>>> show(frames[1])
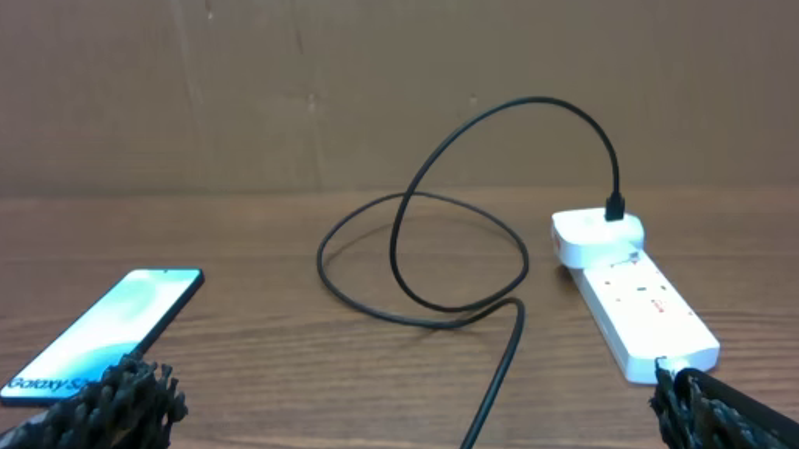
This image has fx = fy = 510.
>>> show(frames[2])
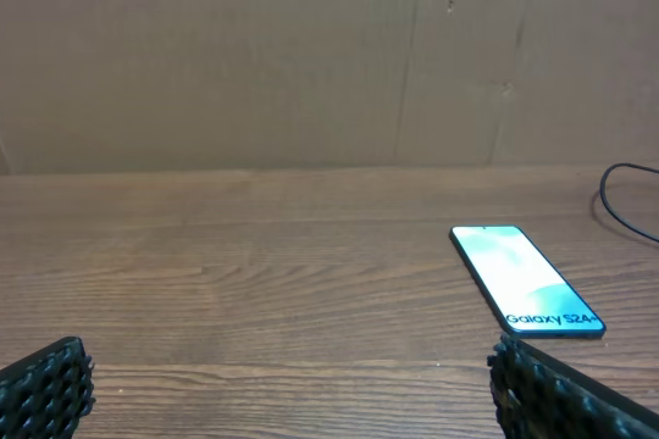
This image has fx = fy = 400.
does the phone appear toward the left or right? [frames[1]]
Left.
